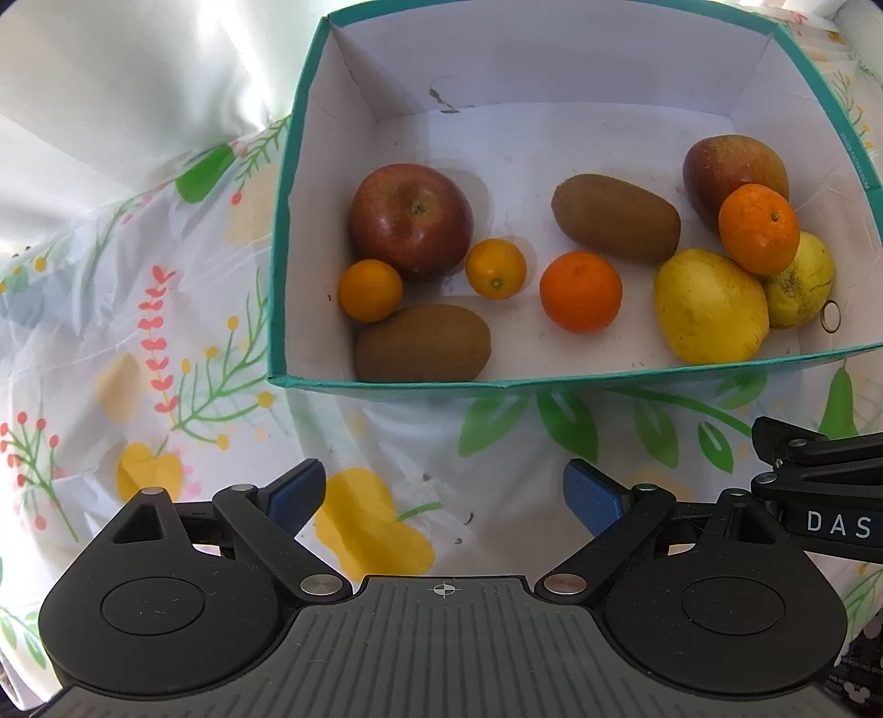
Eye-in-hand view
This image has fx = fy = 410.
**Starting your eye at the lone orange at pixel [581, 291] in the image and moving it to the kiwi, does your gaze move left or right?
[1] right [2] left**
2

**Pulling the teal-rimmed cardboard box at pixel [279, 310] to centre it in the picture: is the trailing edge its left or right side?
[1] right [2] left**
2

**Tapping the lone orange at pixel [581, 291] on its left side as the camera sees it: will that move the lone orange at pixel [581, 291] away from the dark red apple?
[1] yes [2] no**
1

